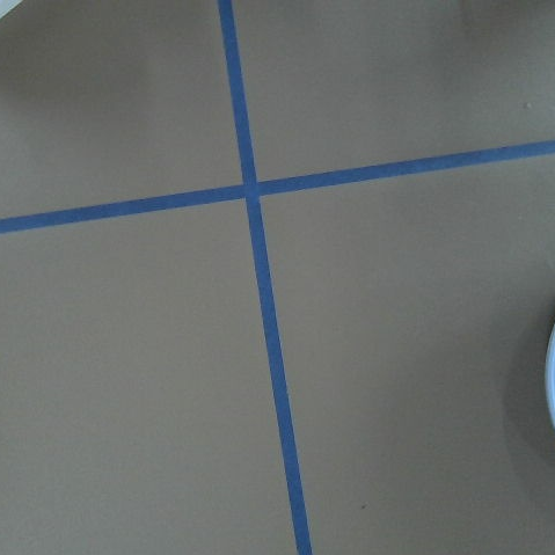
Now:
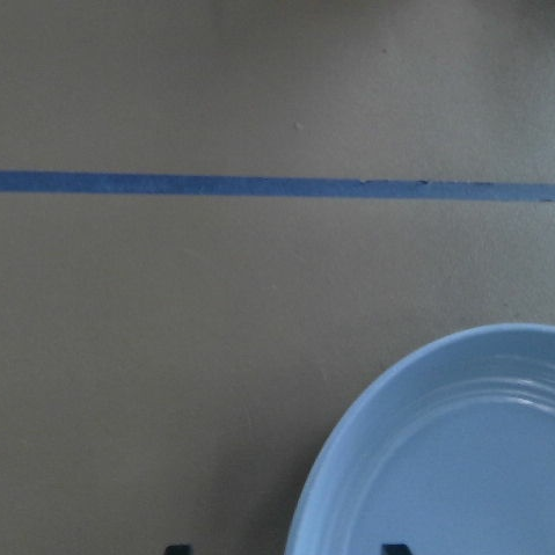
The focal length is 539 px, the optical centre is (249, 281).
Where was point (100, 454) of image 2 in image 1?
[415, 301]
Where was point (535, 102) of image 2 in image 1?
out of view
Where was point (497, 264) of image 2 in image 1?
out of view
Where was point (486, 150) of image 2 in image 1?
out of view
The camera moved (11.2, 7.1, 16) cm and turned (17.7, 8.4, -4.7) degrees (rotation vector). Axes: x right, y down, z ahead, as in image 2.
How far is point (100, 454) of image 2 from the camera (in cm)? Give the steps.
In image 1: (415, 301)
Lens distortion: small
Without the rotation = (415, 301) rotated by (-17.7, -8.4, 4.7) degrees = (330, 483)
Shift in x = 330 - 100 = 230 px
Pixels from centre = 330 - 249 = 81 px
Depth = (focal length * move right - pixels from centre * move ahead) / shift = (539 * 11.2 - 81 * 16) / 230 = (6036.8 - 1296) / 230 = 4740.8 / 230 = 20.6 cm
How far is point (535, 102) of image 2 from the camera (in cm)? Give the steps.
In image 1: out of view, so can't triangulate
Depth: about 31.4 cm
